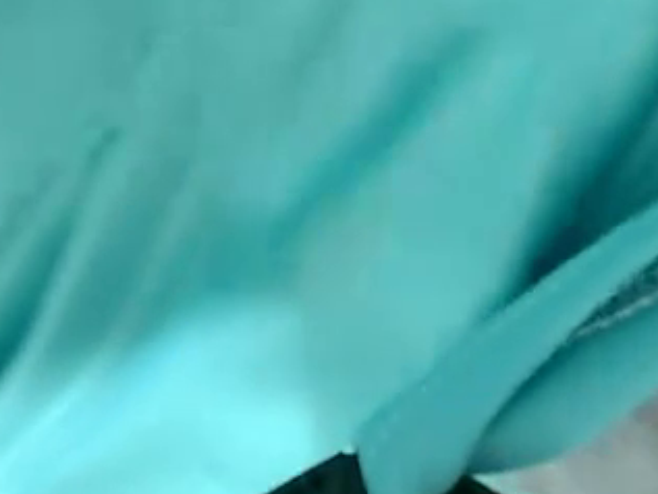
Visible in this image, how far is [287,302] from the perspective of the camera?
4.96 inches

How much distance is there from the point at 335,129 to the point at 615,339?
1.89 inches

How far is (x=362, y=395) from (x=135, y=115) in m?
0.047

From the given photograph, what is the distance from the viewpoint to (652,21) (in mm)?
119

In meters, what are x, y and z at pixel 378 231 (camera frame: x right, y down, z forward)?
(0.007, -0.002, 0.124)

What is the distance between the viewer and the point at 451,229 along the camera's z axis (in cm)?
12.3

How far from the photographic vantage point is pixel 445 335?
127 millimetres

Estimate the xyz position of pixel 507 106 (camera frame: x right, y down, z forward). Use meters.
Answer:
(0.023, -0.018, 0.120)

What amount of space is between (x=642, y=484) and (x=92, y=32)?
11.8 centimetres

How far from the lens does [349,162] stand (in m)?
0.123

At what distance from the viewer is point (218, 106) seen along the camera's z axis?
0.396 feet

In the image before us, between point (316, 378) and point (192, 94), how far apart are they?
0.132 feet

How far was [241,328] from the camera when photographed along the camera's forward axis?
0.415 feet

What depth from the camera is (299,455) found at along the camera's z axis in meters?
0.131

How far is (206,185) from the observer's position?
0.123 metres

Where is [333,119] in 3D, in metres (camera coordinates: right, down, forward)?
(0.001, -0.016, 0.122)

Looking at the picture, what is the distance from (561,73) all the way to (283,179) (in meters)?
0.038
